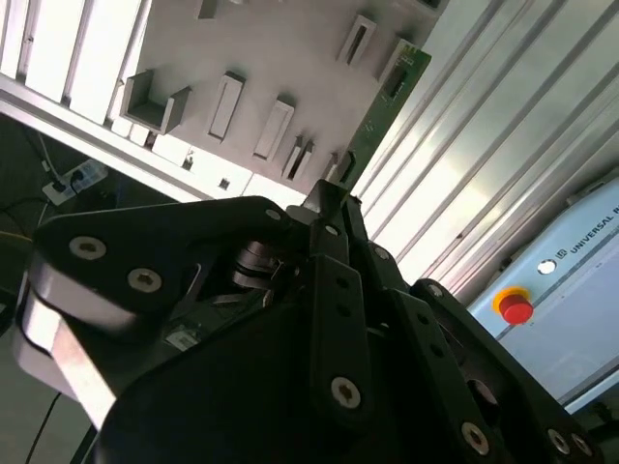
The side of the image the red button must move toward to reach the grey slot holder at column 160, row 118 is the left.
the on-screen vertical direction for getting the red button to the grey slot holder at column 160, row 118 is up
